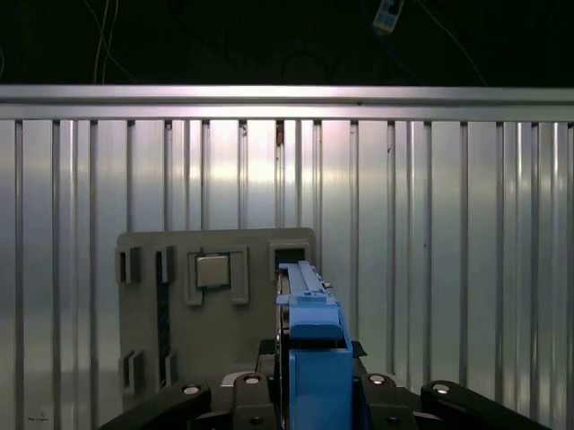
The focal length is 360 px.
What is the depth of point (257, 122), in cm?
38.2
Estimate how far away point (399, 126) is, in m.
0.384
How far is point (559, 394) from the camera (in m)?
0.387
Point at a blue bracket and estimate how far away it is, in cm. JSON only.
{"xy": [319, 367], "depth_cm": 11.8}
